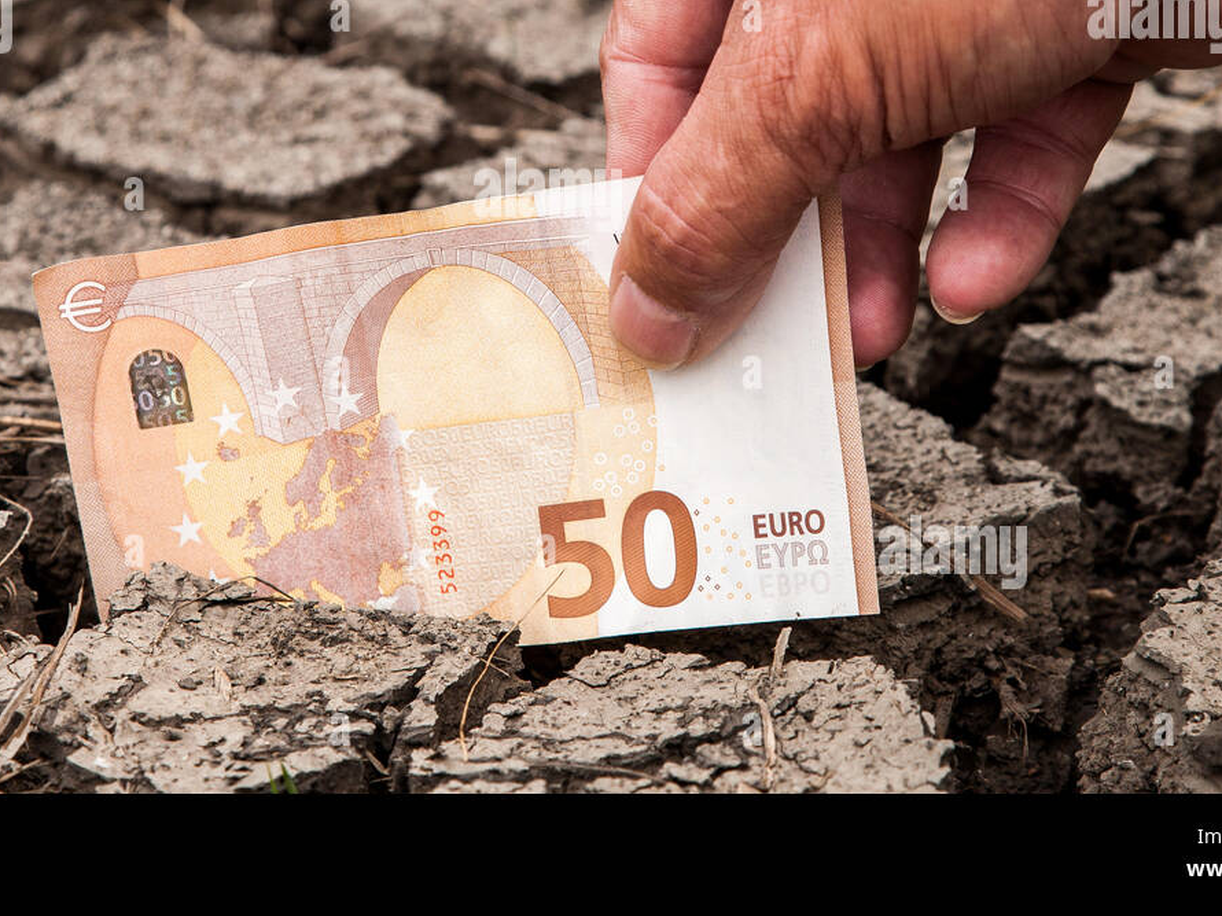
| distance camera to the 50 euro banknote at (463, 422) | 38.4 cm |
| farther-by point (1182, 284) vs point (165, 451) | 7.0 cm |
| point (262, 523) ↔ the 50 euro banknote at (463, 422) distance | 3.9 cm |
